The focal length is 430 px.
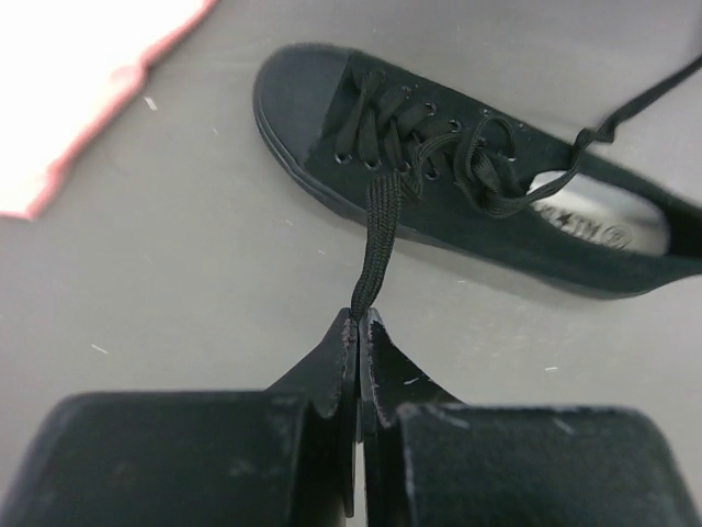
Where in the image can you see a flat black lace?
(378,231)

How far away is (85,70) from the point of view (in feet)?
0.895

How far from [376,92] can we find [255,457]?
0.217 m

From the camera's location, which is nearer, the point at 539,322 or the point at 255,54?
the point at 539,322

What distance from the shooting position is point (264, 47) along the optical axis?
0.929 ft

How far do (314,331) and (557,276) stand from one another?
14.3 cm

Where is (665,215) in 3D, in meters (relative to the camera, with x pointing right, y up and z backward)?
(0.157, 0.025, -0.215)

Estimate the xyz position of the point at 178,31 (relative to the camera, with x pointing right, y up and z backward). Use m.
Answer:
(-0.117, 0.153, -0.279)

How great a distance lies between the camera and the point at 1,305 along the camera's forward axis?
0.294 metres

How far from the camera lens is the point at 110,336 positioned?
0.927ft

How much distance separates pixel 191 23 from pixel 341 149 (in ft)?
0.508

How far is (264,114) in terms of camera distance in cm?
24.0

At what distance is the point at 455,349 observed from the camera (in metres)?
0.256

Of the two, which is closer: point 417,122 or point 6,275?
point 417,122

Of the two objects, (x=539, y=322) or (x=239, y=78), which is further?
(x=239, y=78)

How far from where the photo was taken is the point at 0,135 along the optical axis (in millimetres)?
274

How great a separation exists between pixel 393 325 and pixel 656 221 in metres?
0.153

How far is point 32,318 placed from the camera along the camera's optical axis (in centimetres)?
29.0
